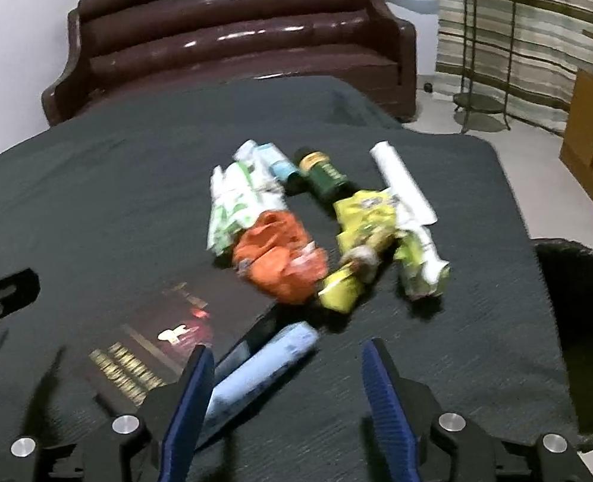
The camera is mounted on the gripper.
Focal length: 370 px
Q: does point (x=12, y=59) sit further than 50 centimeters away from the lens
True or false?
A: true
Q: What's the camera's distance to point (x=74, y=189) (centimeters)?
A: roughly 31.2 centimeters
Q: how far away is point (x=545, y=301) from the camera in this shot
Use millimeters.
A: roughly 159 millimeters
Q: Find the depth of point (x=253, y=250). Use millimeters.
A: roughly 173 millimeters
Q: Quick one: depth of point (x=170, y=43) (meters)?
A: roughly 1.702 meters
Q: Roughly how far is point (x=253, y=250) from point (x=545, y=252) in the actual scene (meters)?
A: roughly 0.322 meters
